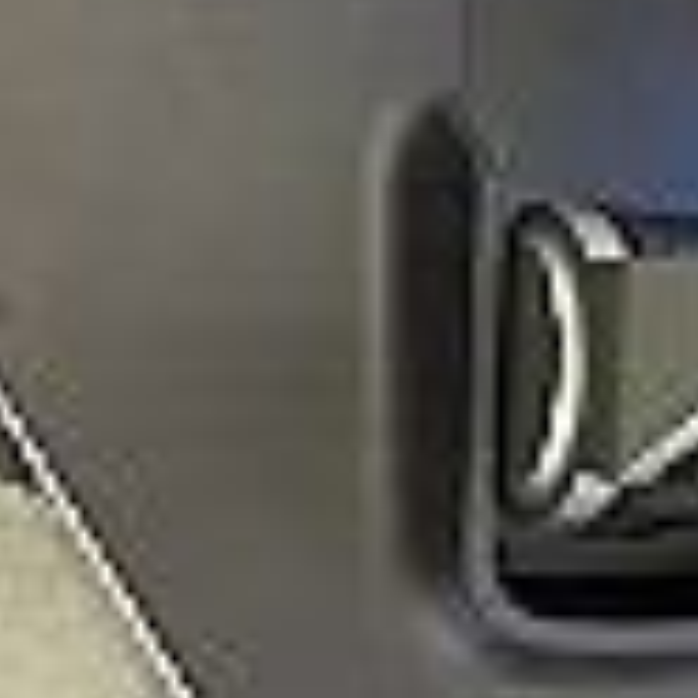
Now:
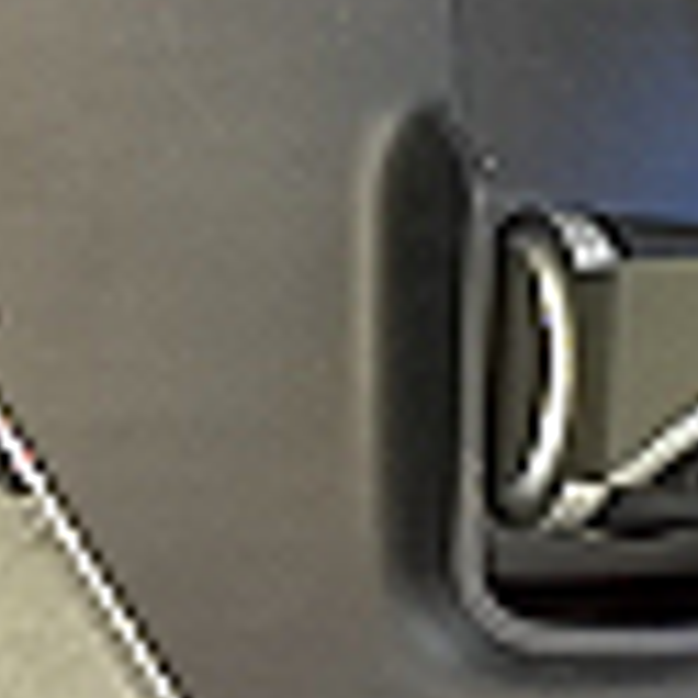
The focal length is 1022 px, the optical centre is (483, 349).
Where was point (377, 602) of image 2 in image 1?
[387, 597]
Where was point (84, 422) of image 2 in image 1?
[96, 413]
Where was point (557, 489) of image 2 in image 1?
[568, 484]
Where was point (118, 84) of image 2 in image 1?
[129, 79]
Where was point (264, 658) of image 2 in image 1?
[275, 653]
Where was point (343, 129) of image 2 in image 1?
[354, 124]
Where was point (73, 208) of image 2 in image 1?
[84, 203]
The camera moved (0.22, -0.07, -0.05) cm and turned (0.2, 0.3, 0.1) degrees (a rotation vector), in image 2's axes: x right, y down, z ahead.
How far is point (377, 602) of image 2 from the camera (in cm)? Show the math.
Same point in image 1: (387, 597)
Lens distortion: small
Without the rotation = (387, 597) rotated by (-0.2, -0.3, -0.1) degrees = (382, 601)
Disparity in x = 382 - 377 = 5 px, too small to triangulate
Depth ≈ 40.3 cm
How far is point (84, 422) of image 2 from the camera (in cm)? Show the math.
Same point in image 1: (96, 413)
Lens distortion: small
Without the rotation = (96, 413) rotated by (-0.2, -0.3, -0.1) degrees = (90, 417)
Disparity in x = 90 - 84 = 6 px, too small to triangulate
Depth ≈ 37.9 cm
